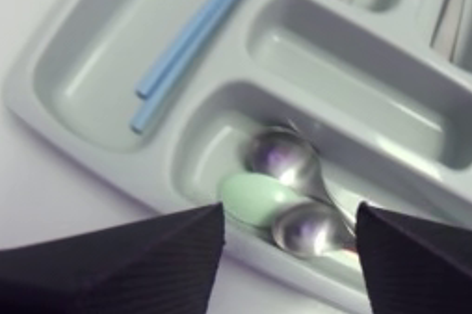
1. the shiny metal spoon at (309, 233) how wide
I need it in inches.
1.3
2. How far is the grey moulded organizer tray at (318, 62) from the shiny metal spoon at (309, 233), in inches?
3.5
